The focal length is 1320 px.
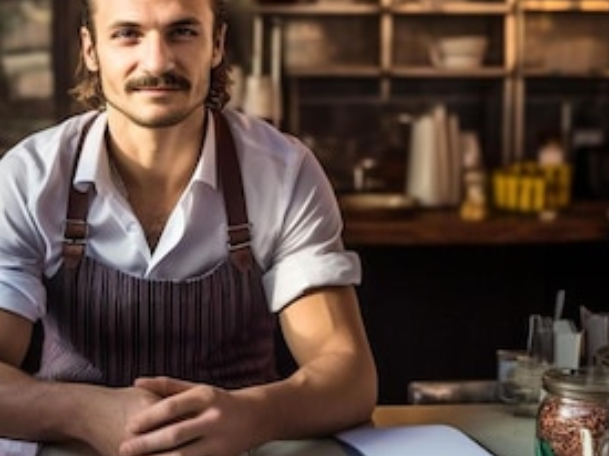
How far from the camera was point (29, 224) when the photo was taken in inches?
94.8

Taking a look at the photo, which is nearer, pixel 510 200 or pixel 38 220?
pixel 38 220

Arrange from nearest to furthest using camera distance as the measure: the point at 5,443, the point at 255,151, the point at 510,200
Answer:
the point at 5,443
the point at 255,151
the point at 510,200

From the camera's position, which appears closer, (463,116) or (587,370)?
(587,370)

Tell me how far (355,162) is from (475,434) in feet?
12.3

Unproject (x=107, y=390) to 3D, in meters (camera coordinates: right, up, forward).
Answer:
(-0.31, -0.26, 2.07)

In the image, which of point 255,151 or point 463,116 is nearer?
point 255,151

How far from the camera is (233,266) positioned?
8.11 ft

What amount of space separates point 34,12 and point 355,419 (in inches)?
155

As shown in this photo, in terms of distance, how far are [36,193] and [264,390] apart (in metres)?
0.61

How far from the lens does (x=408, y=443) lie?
84.5 inches

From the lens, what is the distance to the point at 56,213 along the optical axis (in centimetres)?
243

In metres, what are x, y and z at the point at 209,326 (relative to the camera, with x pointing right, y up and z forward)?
(-0.18, -0.18, 2.45)

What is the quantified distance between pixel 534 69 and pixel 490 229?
1.28 metres

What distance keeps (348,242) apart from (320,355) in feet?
7.94

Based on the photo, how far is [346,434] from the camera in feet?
7.28

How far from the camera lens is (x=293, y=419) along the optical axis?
7.04 feet

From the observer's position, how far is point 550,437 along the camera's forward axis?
2001 mm

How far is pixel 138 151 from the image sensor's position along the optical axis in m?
2.53

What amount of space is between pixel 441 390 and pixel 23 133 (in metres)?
3.53

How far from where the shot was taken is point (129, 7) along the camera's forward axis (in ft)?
7.94

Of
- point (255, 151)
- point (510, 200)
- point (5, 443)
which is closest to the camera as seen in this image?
point (5, 443)

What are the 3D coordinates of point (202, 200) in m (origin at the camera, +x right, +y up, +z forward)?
(-0.19, 0.05, 2.48)
